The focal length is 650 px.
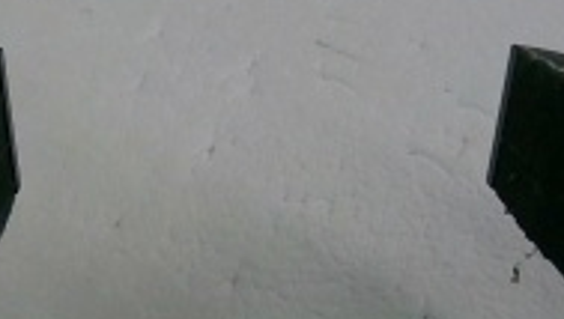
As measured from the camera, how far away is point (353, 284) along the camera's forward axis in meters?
0.132

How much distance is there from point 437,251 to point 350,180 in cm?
2.3

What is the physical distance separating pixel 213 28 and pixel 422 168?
6.6 cm

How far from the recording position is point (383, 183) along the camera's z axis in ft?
0.480

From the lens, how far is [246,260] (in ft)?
0.442

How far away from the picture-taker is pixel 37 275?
0.131 meters

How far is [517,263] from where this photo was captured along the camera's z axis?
136 mm

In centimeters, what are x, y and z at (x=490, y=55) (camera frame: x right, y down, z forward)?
(5.2, -2.7, 17.0)

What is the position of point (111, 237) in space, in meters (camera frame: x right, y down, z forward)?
(-0.037, 0.017, 0.137)

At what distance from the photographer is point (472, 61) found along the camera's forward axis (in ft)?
0.552

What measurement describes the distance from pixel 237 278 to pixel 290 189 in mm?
24

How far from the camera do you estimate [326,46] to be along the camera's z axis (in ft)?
0.559

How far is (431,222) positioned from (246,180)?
40 millimetres

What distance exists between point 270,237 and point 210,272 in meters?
0.015

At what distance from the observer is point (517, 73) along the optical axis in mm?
107

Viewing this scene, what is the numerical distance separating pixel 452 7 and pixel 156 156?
90 mm

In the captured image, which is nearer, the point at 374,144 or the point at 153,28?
the point at 374,144

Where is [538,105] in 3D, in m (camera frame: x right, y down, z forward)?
(0.038, -0.008, 0.102)

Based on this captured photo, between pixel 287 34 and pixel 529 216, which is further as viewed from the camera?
pixel 287 34

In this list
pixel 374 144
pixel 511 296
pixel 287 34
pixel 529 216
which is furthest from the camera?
pixel 287 34

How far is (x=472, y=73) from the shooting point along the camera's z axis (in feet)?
0.544

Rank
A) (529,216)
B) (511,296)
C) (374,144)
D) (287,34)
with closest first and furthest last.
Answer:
1. (529,216)
2. (511,296)
3. (374,144)
4. (287,34)

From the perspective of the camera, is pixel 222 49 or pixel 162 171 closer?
pixel 162 171
